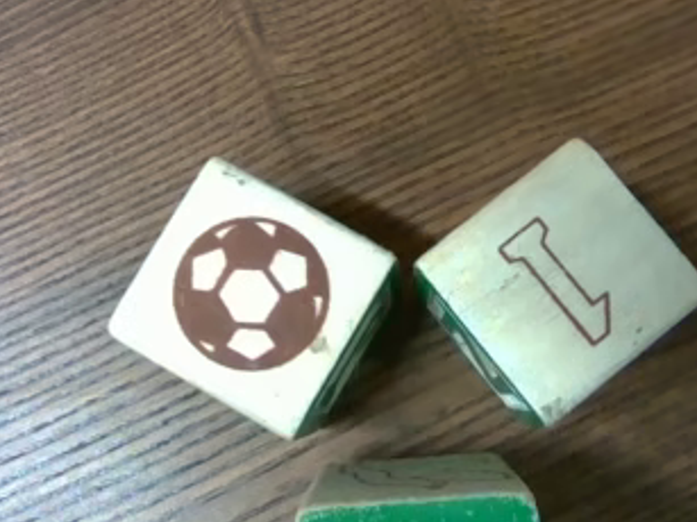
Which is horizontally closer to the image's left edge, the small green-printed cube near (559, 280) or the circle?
the circle
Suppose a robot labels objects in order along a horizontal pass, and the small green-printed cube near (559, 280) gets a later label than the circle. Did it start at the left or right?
left
